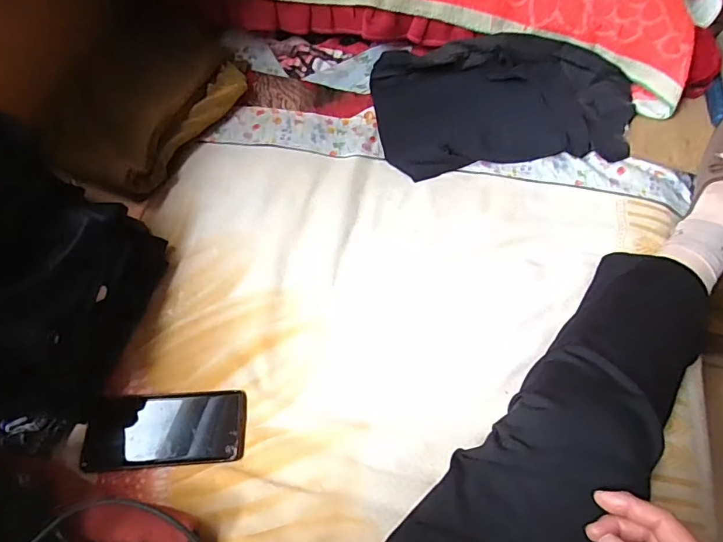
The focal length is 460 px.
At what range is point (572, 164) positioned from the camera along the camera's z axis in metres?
0.672

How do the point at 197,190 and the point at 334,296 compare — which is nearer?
the point at 334,296

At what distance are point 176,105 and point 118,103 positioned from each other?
0.263ft

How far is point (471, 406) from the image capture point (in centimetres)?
51.3

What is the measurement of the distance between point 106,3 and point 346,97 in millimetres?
399

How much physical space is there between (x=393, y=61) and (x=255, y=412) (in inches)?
21.91

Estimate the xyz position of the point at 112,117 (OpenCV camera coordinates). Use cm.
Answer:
(-34.9, -21.6, 65.8)

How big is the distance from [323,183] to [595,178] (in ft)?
1.285

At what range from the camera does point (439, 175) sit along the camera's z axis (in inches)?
26.98

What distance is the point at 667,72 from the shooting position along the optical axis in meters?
0.667

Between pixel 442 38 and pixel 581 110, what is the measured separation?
24.2cm

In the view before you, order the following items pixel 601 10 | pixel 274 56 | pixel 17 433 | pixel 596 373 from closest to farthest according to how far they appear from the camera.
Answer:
pixel 596 373
pixel 17 433
pixel 601 10
pixel 274 56

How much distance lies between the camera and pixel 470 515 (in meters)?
0.380

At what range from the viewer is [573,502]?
374 millimetres

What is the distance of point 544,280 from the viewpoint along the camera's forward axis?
23.06 inches

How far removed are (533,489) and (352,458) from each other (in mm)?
191

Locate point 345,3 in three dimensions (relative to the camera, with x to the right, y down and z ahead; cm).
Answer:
(-2.5, -40.8, 70.4)

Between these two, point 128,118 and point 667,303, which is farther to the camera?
point 128,118

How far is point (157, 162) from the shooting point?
0.642 m

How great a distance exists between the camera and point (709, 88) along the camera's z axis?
694mm

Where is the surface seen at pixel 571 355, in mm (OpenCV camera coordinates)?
(209, 84, 453)

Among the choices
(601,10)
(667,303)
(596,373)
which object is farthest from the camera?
(601,10)

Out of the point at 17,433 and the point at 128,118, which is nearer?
the point at 17,433
